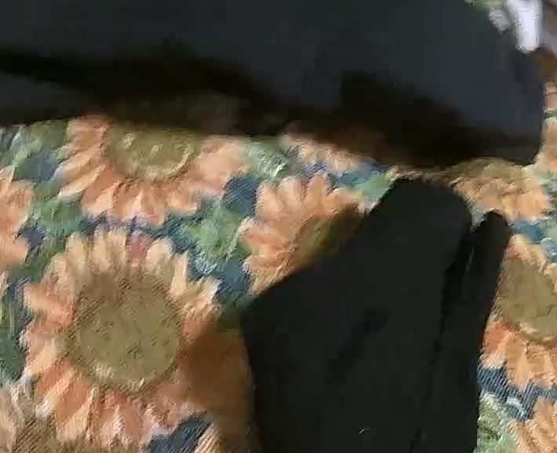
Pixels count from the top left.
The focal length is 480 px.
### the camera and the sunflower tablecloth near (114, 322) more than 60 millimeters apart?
yes

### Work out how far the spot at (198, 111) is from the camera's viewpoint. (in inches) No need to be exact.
It's about 8 inches away.

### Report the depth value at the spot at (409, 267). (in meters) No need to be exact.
0.16 meters, roughly.

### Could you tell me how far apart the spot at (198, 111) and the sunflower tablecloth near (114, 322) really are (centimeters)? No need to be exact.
10 centimeters

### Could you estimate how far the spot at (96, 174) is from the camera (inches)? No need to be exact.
The depth is 7 inches.

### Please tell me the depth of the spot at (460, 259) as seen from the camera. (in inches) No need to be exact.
Maybe 7 inches.

